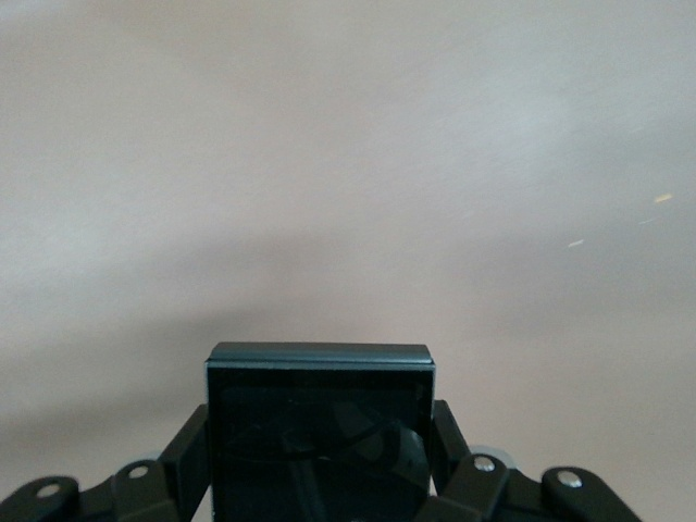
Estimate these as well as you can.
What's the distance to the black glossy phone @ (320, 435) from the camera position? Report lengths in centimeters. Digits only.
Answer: 13.4
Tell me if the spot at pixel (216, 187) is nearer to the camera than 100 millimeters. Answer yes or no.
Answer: No.
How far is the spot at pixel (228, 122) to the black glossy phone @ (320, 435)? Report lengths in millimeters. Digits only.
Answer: 291
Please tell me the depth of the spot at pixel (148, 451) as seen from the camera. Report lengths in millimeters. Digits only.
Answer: 398
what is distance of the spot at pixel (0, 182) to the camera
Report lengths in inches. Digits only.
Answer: 14.1
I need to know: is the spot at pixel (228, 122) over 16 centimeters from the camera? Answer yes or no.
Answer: Yes.
